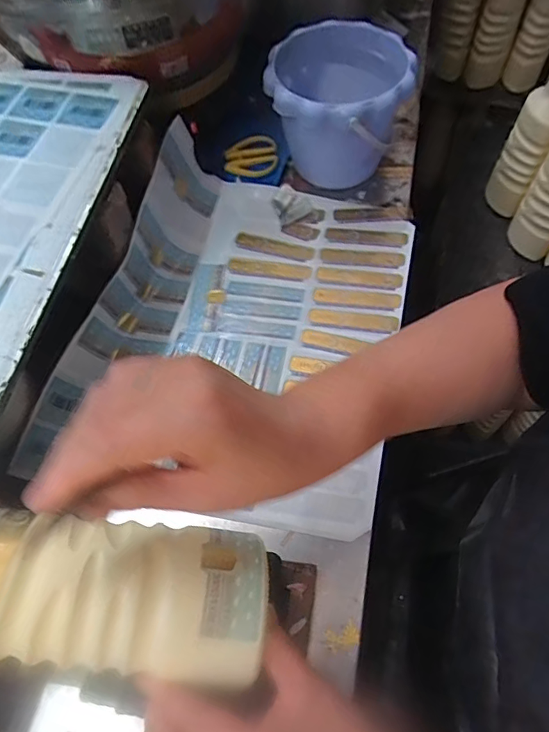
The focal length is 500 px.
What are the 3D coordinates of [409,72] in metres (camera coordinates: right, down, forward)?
(0.141, -0.292, 0.559)

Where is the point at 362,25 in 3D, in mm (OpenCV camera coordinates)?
(101, -367, 617)

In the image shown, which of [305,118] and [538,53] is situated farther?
[538,53]

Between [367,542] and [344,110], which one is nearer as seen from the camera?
[367,542]

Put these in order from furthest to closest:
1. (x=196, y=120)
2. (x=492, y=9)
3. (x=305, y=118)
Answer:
(x=492, y=9)
(x=196, y=120)
(x=305, y=118)

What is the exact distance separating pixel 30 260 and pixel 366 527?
35.5 centimetres

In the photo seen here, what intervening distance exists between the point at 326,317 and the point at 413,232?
15.8 cm

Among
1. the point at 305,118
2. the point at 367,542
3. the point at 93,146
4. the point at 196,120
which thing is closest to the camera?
the point at 367,542

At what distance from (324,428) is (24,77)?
1.682 feet

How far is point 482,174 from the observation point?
112.4 centimetres

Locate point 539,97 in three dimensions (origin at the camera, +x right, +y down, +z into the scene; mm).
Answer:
(418, -410, 837)

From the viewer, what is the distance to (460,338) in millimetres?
332

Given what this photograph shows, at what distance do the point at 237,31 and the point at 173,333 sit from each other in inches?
12.77

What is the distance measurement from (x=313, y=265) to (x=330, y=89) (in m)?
0.266

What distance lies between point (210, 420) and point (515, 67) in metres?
1.397

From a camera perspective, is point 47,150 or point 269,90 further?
point 269,90

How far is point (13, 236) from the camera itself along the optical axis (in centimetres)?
44.8

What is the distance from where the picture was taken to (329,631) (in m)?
0.369

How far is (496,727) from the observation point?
23.5 centimetres

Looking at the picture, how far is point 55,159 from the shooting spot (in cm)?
49.7

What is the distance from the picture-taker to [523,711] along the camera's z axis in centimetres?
22.6

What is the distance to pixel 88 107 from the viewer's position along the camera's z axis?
20.84 inches

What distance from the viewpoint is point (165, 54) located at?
550 millimetres
